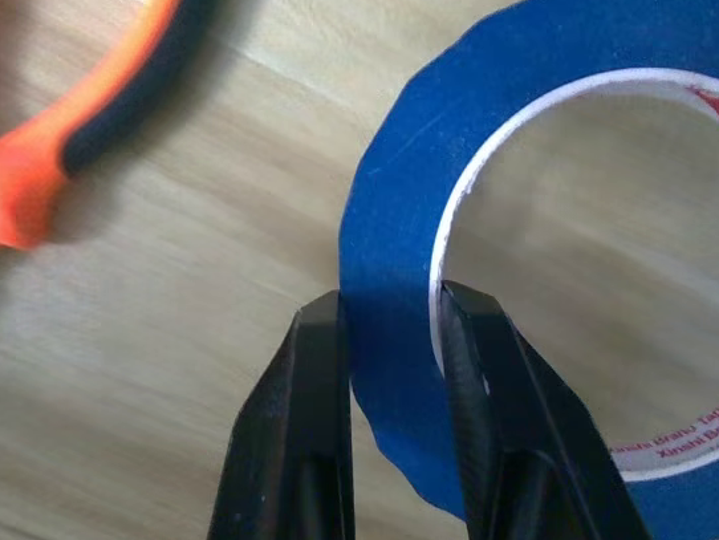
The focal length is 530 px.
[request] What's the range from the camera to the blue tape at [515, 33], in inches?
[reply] Around 3.7in.
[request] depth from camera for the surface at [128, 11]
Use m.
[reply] Approximately 0.122m.
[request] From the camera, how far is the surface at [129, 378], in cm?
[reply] That's 13.1cm.
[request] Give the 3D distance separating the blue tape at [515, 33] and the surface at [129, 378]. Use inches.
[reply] Around 4.7in.
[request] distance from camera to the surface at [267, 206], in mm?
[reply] Approximately 132mm.
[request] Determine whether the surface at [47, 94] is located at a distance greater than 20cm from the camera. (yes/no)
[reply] no
